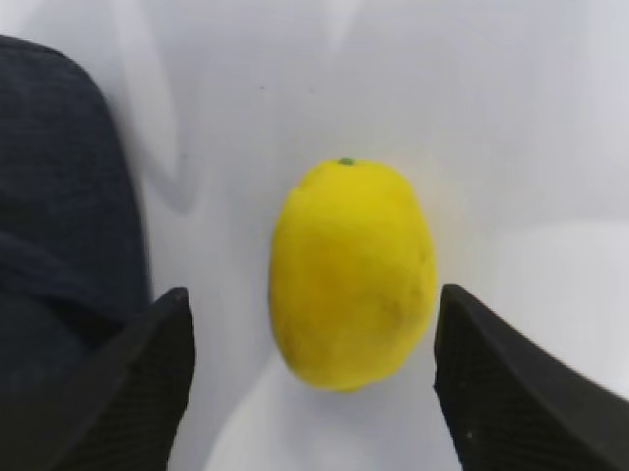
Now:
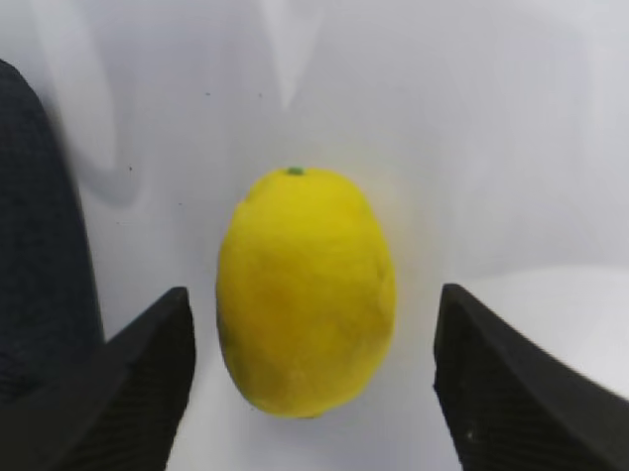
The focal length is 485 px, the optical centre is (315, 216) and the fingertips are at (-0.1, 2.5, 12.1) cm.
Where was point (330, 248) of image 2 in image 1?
[376, 232]
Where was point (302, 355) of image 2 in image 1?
[345, 330]
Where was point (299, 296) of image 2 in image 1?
[347, 277]
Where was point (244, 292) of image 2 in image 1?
[295, 271]
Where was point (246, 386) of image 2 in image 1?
[292, 358]
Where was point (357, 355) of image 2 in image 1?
[396, 333]
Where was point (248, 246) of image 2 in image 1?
[300, 229]
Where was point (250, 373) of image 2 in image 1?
[296, 346]
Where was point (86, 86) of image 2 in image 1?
[152, 84]
